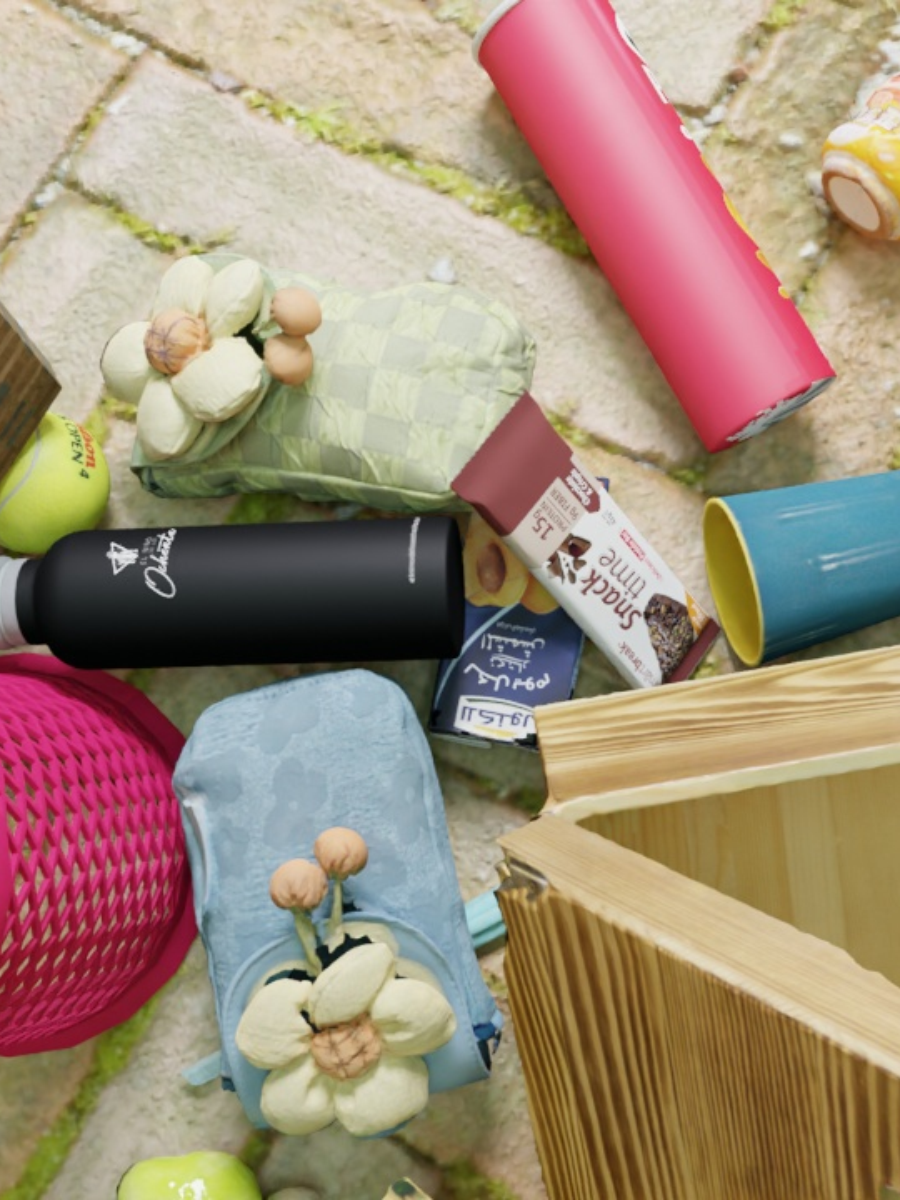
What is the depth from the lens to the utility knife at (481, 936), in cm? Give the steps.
Edge pixels: (181, 1073), (500, 914)
Real span across the view ≈ 16.2 cm
Span in the image = √((500 - 181)² + (1073 - 914)²) = 356 px
Focal length ≈ 1530 px
Depth = focal length · real span / span in the image = 1530 · 16.2 / 356 = 69.6 cm
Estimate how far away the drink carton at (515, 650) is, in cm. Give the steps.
Edge pixels: (524, 571), (480, 744)
Real span across the view ≈ 8.2 cm
Span in the image = √((524 - 480)² + (744 - 571)²) = 179 px
Depth = focal length · real span / span in the image = 1530 · 8.2 / 179 = 70.1 cm
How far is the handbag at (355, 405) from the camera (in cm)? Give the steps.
Edge pixels: (152, 312), (534, 367)
Real span across the view ≈ 16.8 cm
Span in the image = √((534 - 152)² + (367 - 312)²) = 386 px
Depth = focal length · real span / span in the image = 1530 · 16.8 / 386 = 66.6 cm
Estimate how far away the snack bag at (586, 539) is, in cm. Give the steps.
Edge pixels: (484, 440), (694, 670)
Real span across the view ≈ 13.7 cm
Span in the image = √((694 - 484)² + (670 - 440)²) = 311 px
Depth = focal length · real span / span in the image = 1530 · 13.7 / 311 = 67.4 cm
